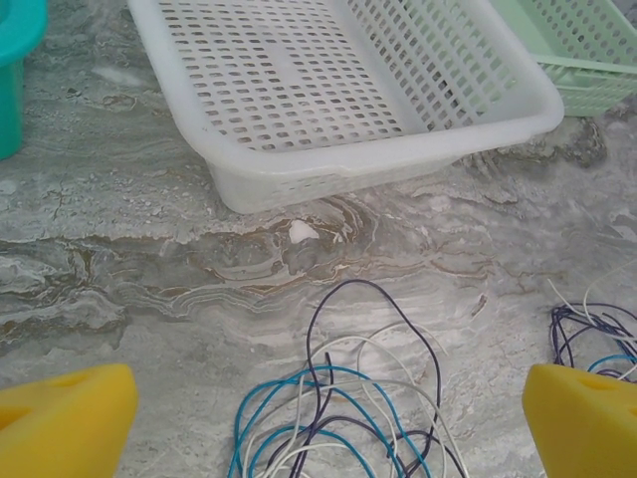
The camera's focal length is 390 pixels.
To push the marble off the nearer of the photo's left and right edges, which side of it do I poke, left or right? -> right
Poking the marble so it moves away from the image's vertical centre line: right or left side? -> right
